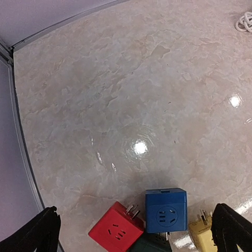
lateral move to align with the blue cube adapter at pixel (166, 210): right 1.8 inches
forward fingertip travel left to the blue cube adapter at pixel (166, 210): 3.9 inches
